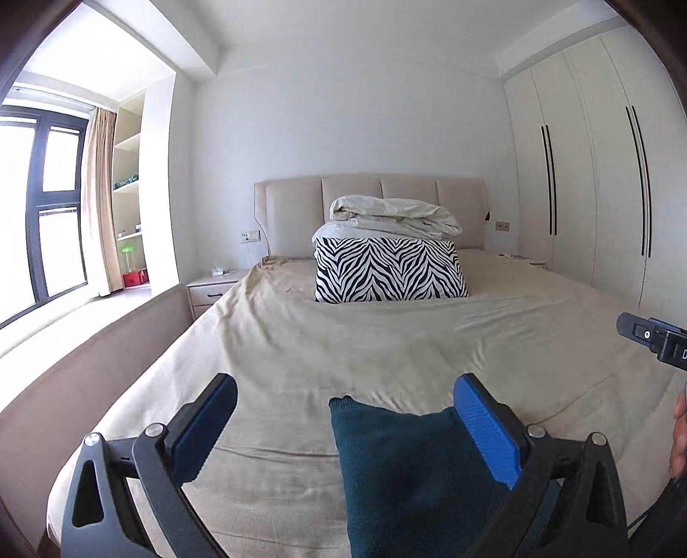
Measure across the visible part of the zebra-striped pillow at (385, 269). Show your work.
Physical span: about 54.1 cm
Edge pixels: (317, 270), (460, 269)
Span in the image = sqrt((460 - 317)^2 + (270 - 269)^2) = 143 px
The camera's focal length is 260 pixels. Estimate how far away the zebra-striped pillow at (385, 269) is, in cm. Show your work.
Distance from the camera = focal length * physical span / span in the image = 260 * 54.1 / 143 = 98.4 cm
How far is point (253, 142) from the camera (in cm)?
178.9
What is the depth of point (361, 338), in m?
0.623
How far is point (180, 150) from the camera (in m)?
1.622
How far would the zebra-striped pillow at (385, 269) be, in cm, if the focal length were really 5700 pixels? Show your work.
Distance from the camera = focal length * physical span / span in the image = 5700 * 54.1 / 143 = 2156.4 cm
